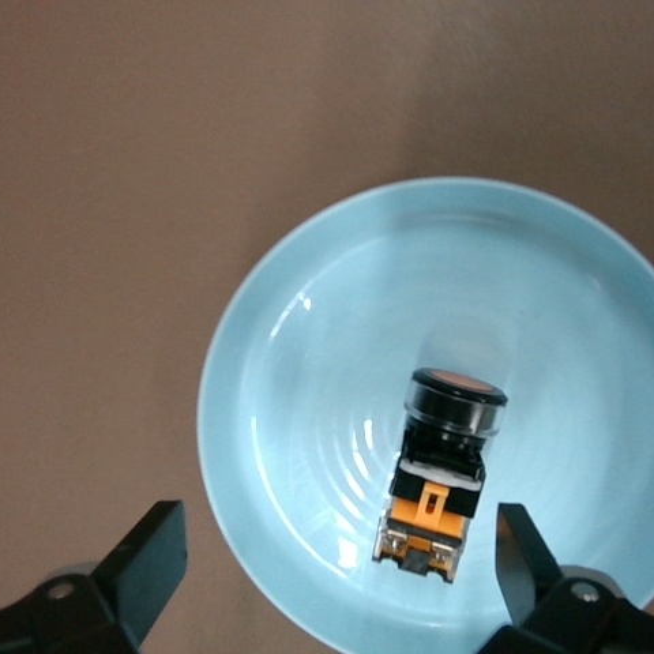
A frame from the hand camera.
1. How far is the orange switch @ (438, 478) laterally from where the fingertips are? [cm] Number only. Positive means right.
3.1
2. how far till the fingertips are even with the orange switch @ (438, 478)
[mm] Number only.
9
